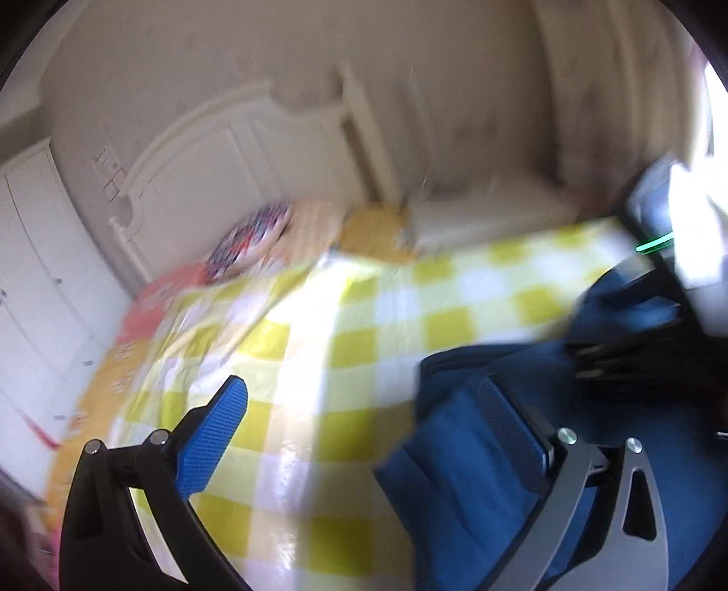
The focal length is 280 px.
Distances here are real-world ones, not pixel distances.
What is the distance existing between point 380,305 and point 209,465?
0.319m

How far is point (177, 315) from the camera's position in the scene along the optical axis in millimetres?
442

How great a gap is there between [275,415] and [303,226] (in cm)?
71.8

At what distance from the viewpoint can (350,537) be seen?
171mm

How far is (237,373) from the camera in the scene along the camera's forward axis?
290 mm

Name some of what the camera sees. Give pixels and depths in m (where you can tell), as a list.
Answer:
- blue padded jacket (460,459)
- checked bedspread (346,346): 0.342 m

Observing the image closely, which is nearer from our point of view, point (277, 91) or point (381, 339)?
point (381, 339)

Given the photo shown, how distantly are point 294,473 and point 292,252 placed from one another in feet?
2.129

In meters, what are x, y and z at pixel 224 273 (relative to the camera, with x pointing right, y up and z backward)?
(-0.437, 0.076, -0.803)

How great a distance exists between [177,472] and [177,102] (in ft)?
4.375

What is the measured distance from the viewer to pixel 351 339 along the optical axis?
0.347 m

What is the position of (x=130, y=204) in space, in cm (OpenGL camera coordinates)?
(-122.8, 49.6, -103.1)

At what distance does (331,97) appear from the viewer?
2.620ft

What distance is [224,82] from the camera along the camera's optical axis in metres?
0.731

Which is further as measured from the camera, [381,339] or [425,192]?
[425,192]

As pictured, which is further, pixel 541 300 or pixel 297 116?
pixel 297 116

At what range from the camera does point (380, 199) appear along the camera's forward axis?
3.356 ft

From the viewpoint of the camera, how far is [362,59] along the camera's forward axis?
0.703m
